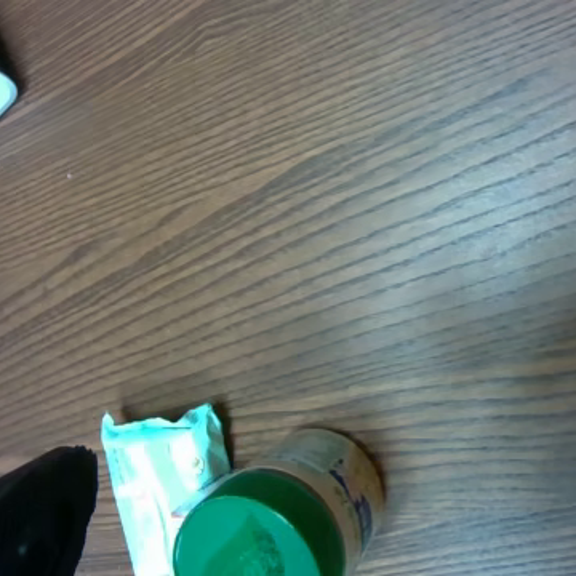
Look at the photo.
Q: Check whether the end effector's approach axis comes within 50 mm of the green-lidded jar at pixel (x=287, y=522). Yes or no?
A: no
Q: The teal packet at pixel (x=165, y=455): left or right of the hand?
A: left
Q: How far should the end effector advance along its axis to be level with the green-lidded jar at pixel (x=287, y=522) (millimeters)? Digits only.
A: 63
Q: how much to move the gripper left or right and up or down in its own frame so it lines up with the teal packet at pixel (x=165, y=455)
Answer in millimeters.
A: left: 95, down: 124
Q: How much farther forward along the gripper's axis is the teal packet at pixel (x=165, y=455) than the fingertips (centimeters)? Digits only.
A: 14
